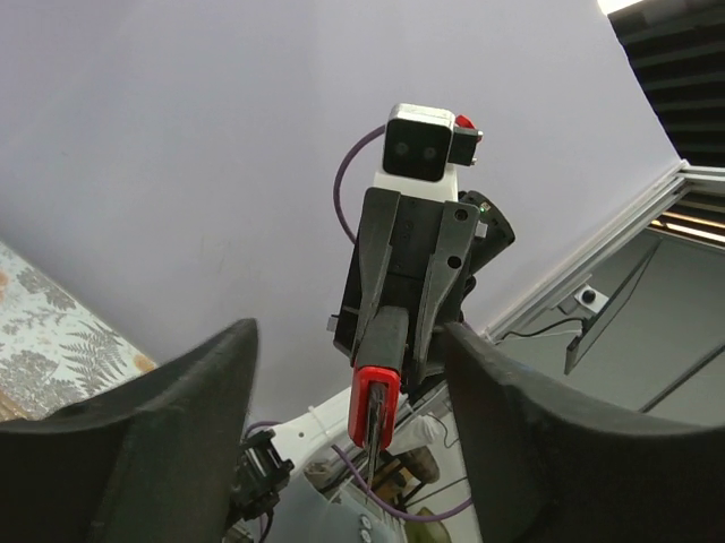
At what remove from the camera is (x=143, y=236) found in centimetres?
73.3

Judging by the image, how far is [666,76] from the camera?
2359 millimetres

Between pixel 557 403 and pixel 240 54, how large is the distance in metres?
0.717

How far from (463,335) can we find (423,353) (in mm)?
76

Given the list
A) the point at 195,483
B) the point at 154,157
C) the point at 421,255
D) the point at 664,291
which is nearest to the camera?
the point at 195,483

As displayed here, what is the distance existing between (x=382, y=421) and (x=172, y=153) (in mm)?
680

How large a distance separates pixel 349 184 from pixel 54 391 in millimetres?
512

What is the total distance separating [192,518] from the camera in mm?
90

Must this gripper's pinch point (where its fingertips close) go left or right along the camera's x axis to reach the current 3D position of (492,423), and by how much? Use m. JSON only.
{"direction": "right", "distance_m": 0.031}

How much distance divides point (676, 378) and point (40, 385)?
3368mm

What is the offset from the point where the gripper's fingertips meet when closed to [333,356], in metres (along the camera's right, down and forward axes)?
(-0.036, 0.136, 0.694)

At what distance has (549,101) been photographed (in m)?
0.742

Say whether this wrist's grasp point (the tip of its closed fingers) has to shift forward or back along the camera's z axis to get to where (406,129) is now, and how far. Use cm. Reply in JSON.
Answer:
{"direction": "forward", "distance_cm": 12.4}

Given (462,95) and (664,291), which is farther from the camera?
(664,291)

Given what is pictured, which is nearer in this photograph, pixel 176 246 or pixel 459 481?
pixel 176 246

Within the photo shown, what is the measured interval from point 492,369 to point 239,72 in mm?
693

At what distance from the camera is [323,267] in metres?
0.789

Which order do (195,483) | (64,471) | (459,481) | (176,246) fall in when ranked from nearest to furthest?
(64,471)
(195,483)
(176,246)
(459,481)

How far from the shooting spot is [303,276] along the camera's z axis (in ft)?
2.593

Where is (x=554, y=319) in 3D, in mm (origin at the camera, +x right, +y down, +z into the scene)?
(388, 85, 854)

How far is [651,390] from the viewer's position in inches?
111.77

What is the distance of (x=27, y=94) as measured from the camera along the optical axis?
0.654 m

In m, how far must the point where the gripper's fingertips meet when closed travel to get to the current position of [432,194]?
0.168

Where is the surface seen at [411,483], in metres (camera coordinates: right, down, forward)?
(0.301, 1.078, 2.290)

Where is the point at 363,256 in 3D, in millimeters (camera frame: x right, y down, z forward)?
(5, -11, 250)

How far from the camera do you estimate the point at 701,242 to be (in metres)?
3.202

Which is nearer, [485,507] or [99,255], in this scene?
[485,507]
